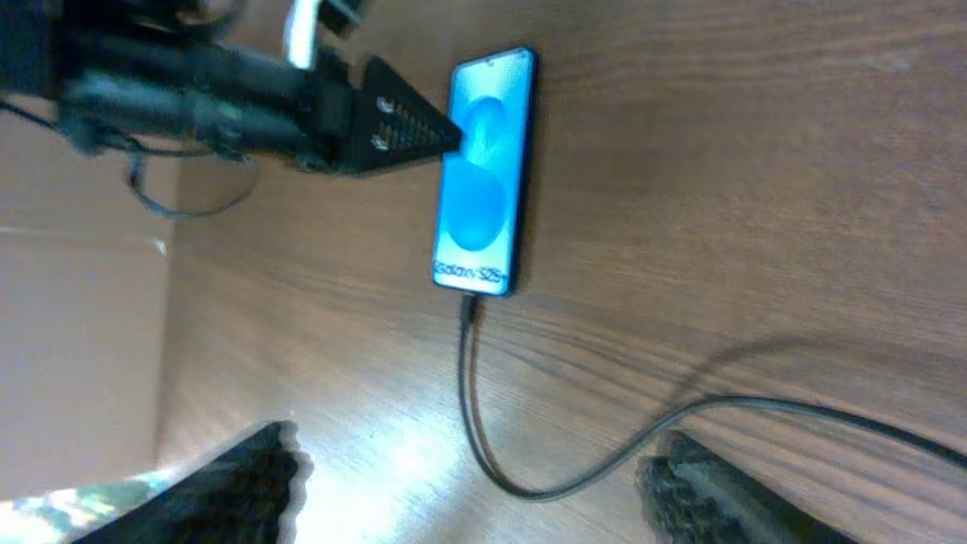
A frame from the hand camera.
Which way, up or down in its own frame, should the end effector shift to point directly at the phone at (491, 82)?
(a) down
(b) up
b
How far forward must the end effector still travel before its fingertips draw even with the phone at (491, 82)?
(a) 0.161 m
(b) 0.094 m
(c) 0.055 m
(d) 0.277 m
d
